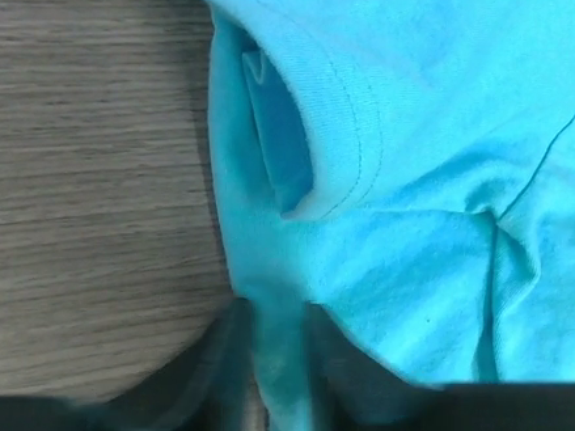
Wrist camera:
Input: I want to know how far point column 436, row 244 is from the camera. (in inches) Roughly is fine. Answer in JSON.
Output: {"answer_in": 6}
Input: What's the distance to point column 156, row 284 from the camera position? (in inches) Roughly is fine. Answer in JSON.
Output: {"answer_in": 6}
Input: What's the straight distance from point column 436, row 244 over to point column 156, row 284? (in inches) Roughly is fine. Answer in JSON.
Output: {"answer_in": 3}
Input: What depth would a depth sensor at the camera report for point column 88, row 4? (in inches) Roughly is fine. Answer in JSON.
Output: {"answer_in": 5}
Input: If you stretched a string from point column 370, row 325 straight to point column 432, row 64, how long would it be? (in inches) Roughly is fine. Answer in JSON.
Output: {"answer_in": 3}
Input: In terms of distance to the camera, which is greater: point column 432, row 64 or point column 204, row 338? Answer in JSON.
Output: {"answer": "point column 432, row 64"}
